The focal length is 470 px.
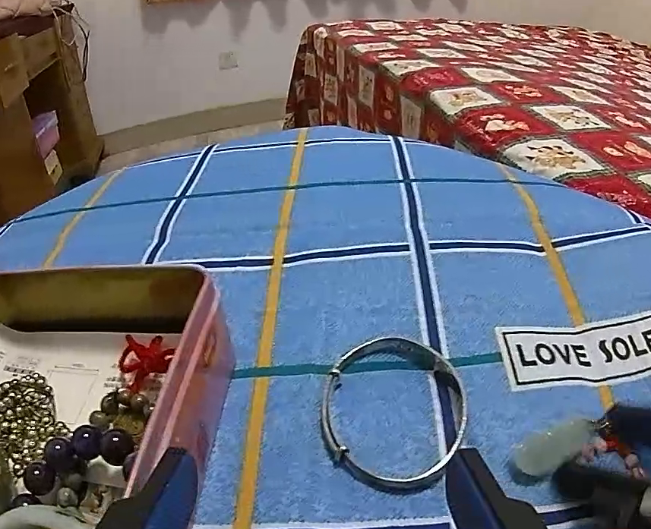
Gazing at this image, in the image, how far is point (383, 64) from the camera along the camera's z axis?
29.14 inches

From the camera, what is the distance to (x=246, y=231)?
0.282 metres

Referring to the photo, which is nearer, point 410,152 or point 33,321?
point 33,321

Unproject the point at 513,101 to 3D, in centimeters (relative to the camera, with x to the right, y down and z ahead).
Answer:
(23.4, -21.3, 53.5)

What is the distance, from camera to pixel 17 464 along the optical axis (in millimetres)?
152

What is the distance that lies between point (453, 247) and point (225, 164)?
192 millimetres

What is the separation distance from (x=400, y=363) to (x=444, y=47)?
2.705 ft

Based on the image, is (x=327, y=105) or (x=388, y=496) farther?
(x=327, y=105)

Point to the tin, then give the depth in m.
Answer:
(205, 359), 0.168 m

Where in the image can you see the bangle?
[395, 412]

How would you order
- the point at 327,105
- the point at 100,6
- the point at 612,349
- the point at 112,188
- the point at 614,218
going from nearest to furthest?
the point at 612,349 < the point at 614,218 < the point at 112,188 < the point at 327,105 < the point at 100,6

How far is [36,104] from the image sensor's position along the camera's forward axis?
1466 mm

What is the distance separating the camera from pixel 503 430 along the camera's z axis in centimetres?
16.8

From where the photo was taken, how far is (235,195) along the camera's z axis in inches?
12.43

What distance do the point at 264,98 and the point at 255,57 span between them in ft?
0.711

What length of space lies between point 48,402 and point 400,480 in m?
0.159

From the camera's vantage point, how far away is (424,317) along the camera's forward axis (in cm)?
22.0

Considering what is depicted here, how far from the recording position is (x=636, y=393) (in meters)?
0.170

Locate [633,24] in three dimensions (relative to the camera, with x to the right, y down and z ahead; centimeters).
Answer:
(166.4, -140.2, 191.6)
